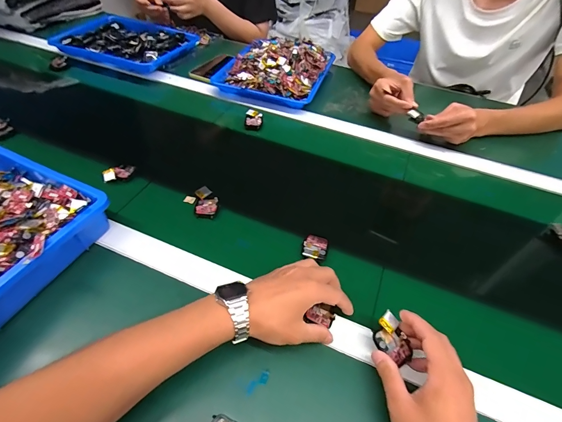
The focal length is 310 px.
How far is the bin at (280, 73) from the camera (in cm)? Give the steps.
Edges: (220, 69), (316, 93)
Actual size ≈ 25.5 cm
Size in pixels = √((316 - 220)² + (93 - 69)²) = 99 px
Distance = focal length × actual size / size in pixels = 310 × 25.5 / 99 = 79.8 cm
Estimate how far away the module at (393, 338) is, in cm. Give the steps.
Edges: (381, 316), (405, 364)
Actual size ≈ 6.0 cm
Size in pixels = √((405 - 381)² + (364 - 316)²) = 54 px
Distance = focal length × actual size / size in pixels = 310 × 6.0 / 54 = 34.4 cm
